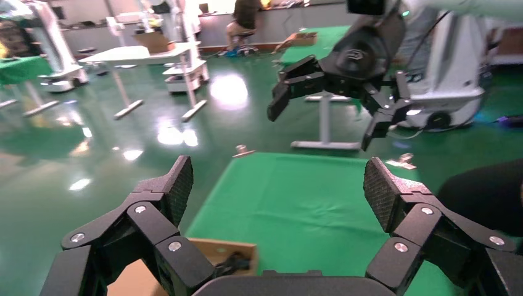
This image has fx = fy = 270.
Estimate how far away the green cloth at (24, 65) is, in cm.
389.7
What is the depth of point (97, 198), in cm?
207.5
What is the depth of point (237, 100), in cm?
336.8
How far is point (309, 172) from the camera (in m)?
0.870
